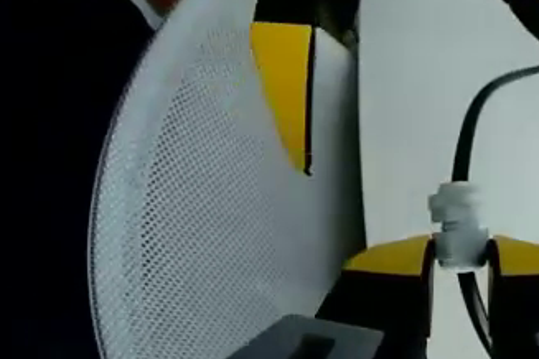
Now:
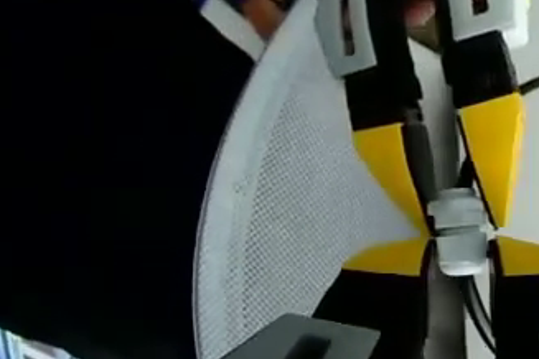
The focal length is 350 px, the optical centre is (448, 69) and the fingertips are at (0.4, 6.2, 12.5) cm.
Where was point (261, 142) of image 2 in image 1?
[156, 125]
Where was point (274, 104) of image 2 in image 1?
[173, 81]
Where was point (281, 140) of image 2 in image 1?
[176, 125]
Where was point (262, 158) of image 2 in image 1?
[157, 145]
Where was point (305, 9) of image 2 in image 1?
out of view
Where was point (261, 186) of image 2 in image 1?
[156, 177]
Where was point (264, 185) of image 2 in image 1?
[159, 175]
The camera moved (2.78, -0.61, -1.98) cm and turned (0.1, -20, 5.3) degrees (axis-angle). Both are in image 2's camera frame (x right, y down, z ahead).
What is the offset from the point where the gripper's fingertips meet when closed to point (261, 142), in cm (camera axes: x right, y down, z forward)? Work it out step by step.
Match in image 1: (156, 125)
Lens distortion: too large to triangulate
Depth by eye ≈ 23.4 cm
Right of the camera ≈ -14.2 cm
Down from the camera ≈ 5.6 cm
From the fingertips = (right, down, depth) - fingertips = (-14.2, 5.6, 23.4) - (0.4, 6.2, 12.5) = (-14.6, -0.6, 10.9) cm
Is that point where the fingertips would close? no
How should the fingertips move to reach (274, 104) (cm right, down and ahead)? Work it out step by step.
Match in image 1: (173, 81)
Lens distortion: too large to triangulate
Depth by eye ≈ 25.0 cm
Right of the camera ≈ -13.7 cm
Down from the camera ≈ 2.8 cm
From the fingertips = (right, down, depth) - fingertips = (-13.7, 2.8, 25.0) - (0.4, 6.2, 12.5) = (-14.1, -3.4, 12.5) cm
Is that point where the fingertips would close? no
